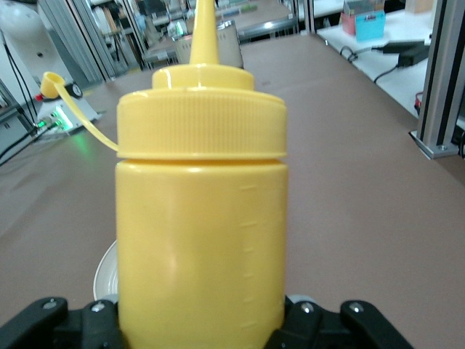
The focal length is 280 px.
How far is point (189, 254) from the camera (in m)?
0.076
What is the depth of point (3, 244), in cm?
53.5
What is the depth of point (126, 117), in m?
0.084
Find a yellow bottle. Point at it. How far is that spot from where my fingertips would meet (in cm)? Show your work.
Where the fingertips would meet: at (215, 278), depth ~ 16.4 cm
Yellow bottle: at (202, 179), depth ~ 7.6 cm
Forward = object depth - fingertip depth = 7.6 - 16.4 = -8.8 cm
Right of the fingertips ~ 0.2 cm
Down from the fingertips ~ -5.9 cm
Straight-line distance = sqrt(forward**2 + right**2 + down**2) = sqrt((-8.8)**2 + 0.2**2 + (-5.9)**2) = 10.6 cm
